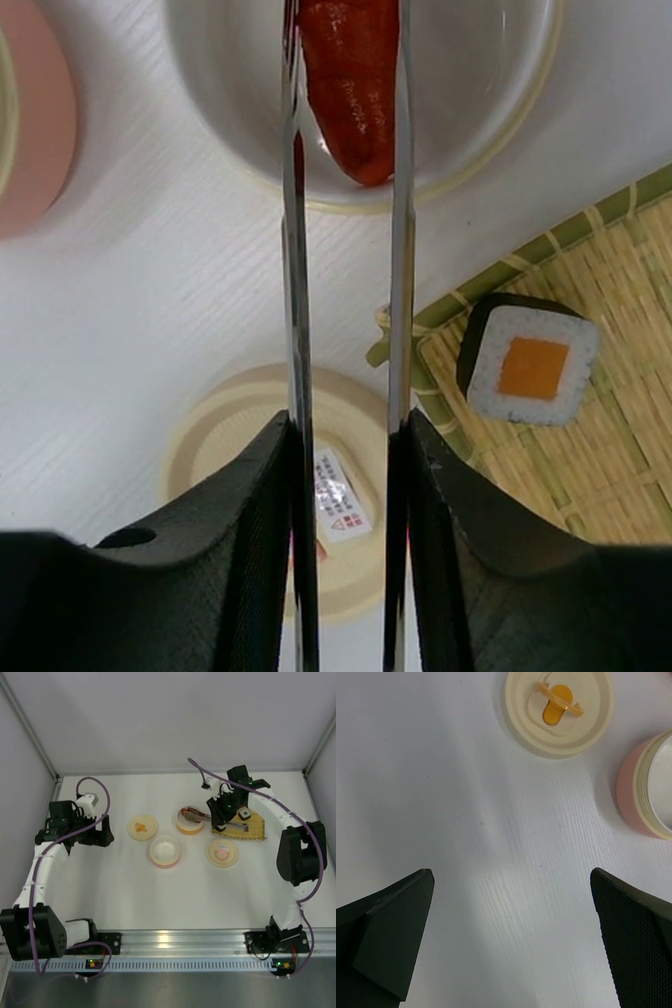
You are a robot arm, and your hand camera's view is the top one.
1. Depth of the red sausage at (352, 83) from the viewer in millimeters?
Judging by eye, the red sausage at (352, 83) is 145 millimeters from the camera.
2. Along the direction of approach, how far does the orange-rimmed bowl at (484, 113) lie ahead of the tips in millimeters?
The orange-rimmed bowl at (484, 113) lies ahead of the gripper tips, along the gripper axis, by 106 millimeters.
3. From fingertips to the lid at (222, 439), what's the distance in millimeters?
The straight-line distance between the gripper tips and the lid at (222, 439) is 116 millimeters.
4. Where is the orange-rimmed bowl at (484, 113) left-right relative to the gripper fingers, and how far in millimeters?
With respect to the gripper tips, the lateral displacement of the orange-rimmed bowl at (484, 113) is 44 millimeters to the right.
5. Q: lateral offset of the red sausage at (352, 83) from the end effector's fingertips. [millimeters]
The side-to-side move that centers the gripper on the red sausage at (352, 83) is 1 millimeter to the right.
